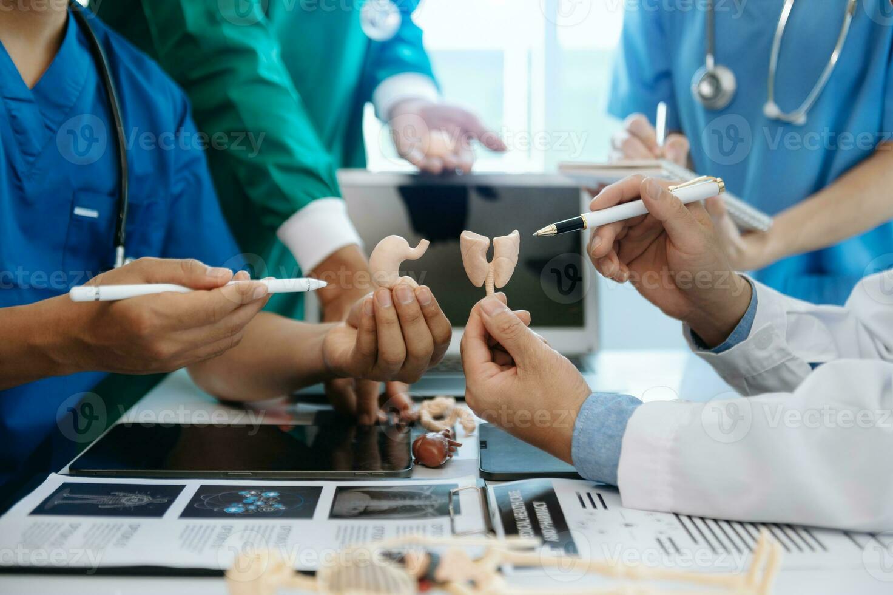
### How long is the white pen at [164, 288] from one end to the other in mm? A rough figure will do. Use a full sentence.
The length of the white pen at [164, 288] is about 160 mm.

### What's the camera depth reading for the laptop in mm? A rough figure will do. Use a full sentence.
The z-distance from the camera to the laptop is 989 mm.

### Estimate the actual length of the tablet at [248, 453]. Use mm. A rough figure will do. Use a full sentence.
Based on the photo, the length of the tablet at [248, 453] is estimated at 245 mm.

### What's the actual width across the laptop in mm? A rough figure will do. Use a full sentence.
Width-wise, the laptop comes in at 310 mm.

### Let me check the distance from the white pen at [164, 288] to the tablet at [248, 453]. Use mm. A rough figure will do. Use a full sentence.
Measured point to point, the white pen at [164, 288] and the tablet at [248, 453] are 144 mm apart.

